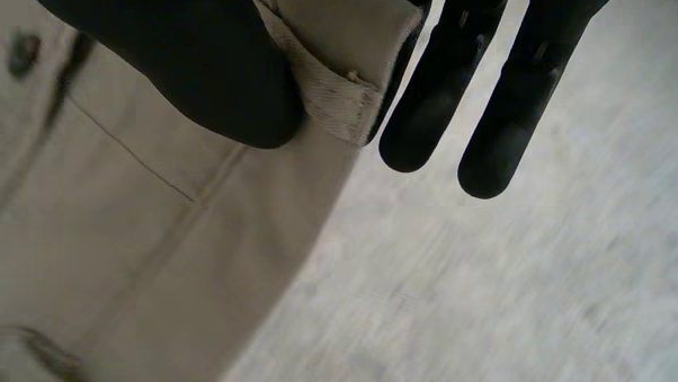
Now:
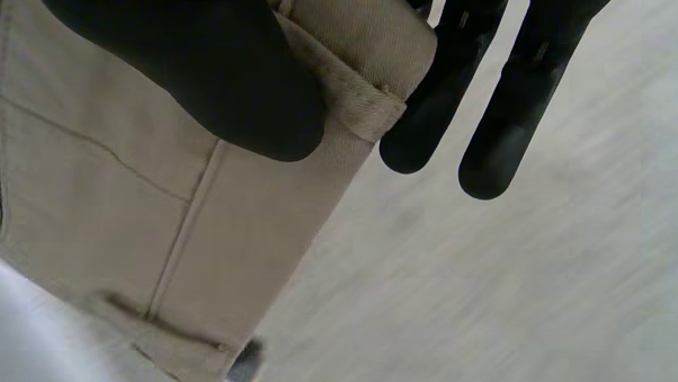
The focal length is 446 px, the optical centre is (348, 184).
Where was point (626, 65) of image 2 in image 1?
[410, 268]
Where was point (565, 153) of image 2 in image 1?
[349, 357]
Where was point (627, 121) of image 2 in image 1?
[409, 324]
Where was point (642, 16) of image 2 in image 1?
[425, 222]
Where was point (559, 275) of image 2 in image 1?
out of view
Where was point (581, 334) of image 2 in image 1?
out of view
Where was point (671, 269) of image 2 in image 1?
out of view
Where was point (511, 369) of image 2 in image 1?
out of view
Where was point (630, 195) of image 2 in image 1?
out of view
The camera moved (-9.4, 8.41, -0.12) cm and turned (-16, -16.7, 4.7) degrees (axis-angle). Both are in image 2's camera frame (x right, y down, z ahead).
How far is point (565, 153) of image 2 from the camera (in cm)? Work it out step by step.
Same point in image 1: (349, 357)
Lens distortion: small
Corrected for the turn = (349, 357) rotated by (16, 16.7, -4.7) degrees = (488, 223)
Parallax in x = 488 − 565 = -77 px
Pixels from centre = 488 − 348 = 140 px
Depth = (focal length × move right − pixels from centre × move ahead) / parallax = (446 × (-9.4) − 140 × (-0.12)) / (-77) = (-4192.4 − (-16.8)) / (-77) = -4175.6 / (-77) = 54.2 cm
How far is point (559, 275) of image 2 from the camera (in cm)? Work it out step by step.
Same point in image 1: out of view, so can't triangulate
Depth ≈ 50.1 cm
